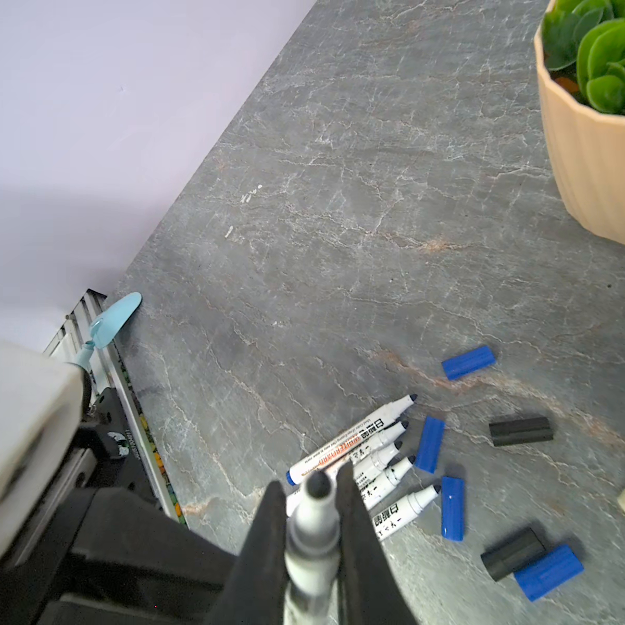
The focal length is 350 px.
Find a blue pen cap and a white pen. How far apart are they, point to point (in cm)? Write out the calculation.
Blue pen cap: at (558, 567), depth ~ 19.2 cm
White pen: at (402, 513), depth ~ 23.8 cm
Difference in the image plane ~ 7.3 cm
Depth difference = 23.8 - 19.2 = 4.6 cm
Straight-line distance = sqrt(difference in the image plane**2 + depth difference**2) = sqrt(7.3**2 + 4.6**2) = 8.6 cm
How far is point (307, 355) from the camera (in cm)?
33.6
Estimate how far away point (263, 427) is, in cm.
33.4
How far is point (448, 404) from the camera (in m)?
0.26
